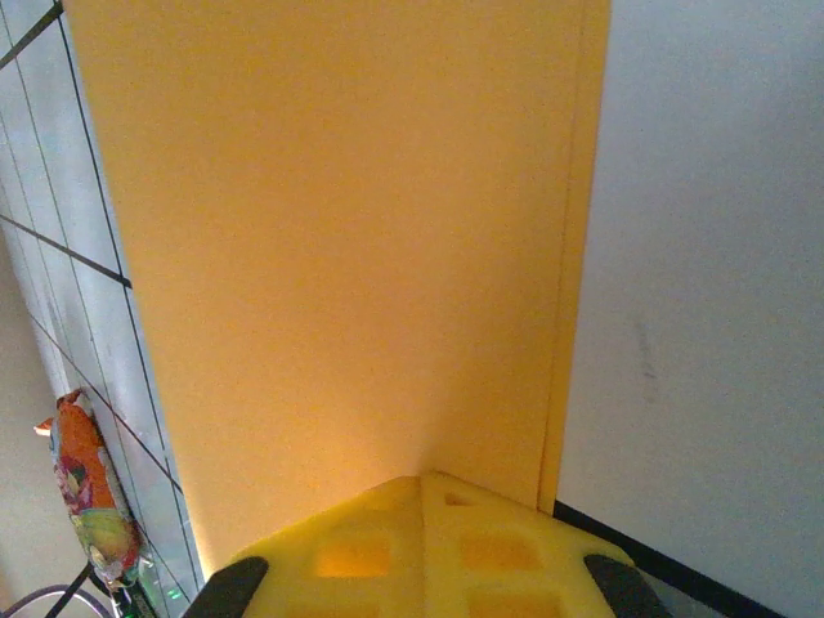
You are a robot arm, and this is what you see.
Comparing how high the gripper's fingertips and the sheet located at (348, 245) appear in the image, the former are lower.
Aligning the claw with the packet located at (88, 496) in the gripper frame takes 23cm left and 20cm down.
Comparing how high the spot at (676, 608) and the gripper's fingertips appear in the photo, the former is lower.
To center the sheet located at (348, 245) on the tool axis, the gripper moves 1cm left and 4cm up.
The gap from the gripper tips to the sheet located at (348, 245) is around 5cm.
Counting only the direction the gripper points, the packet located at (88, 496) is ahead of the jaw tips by 19cm.
